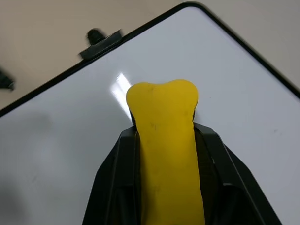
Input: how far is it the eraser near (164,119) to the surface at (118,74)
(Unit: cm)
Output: ~5.4 centimeters.
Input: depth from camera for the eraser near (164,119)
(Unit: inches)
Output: ~3.5 inches.
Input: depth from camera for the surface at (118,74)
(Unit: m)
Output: ~0.126 meters.
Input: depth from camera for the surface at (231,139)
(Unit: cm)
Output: ~11.0 centimeters.
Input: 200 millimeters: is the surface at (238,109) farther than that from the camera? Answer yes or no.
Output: No.
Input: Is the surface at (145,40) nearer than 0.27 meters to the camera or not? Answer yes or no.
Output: Yes.
